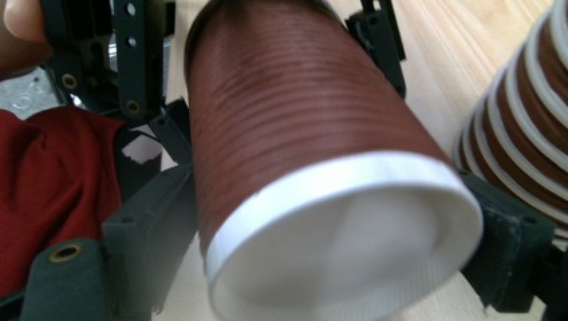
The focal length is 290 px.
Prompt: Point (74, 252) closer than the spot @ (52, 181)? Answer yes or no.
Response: yes

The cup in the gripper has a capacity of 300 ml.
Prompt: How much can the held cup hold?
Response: 300 ml

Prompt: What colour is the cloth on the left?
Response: Dark red

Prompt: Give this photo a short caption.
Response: Gripper holding a ribbed paper cup

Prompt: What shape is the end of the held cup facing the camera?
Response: It is round.

